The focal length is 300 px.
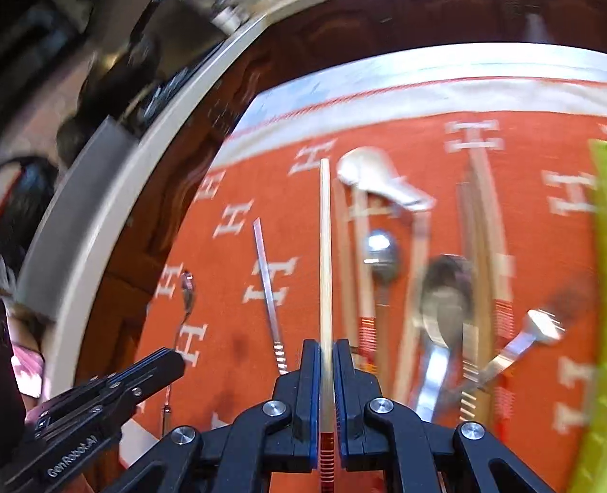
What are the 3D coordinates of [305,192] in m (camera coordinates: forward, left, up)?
(0.302, -0.002, 0.056)

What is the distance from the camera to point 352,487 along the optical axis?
5.60 inches

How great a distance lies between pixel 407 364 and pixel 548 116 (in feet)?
0.91

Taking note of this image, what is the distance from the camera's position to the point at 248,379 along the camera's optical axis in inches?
8.87

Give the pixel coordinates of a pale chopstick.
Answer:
[325,247]

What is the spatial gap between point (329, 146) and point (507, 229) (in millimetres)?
211

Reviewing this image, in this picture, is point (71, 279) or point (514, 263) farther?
point (71, 279)

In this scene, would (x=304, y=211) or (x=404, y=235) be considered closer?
(x=404, y=235)

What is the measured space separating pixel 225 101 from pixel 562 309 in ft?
2.34

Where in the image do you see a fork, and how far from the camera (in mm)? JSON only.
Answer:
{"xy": [521, 338], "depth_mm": 136}

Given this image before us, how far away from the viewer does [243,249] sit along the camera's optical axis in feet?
1.01

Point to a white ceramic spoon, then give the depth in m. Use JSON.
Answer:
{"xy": [377, 180], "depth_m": 0.246}

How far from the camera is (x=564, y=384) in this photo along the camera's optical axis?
107 millimetres

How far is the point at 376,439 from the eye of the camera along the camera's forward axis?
65 millimetres

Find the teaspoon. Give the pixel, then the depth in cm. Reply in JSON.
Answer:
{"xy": [186, 290], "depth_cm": 31.7}

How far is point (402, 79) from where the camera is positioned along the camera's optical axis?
1.083 feet

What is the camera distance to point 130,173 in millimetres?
425

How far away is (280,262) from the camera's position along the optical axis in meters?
0.27

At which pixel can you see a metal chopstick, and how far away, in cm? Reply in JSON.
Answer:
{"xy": [268, 285], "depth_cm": 26.4}

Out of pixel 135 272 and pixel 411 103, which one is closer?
pixel 411 103

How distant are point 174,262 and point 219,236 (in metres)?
0.09

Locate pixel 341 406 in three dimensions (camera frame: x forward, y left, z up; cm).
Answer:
(7.7, -1.1, -4.7)
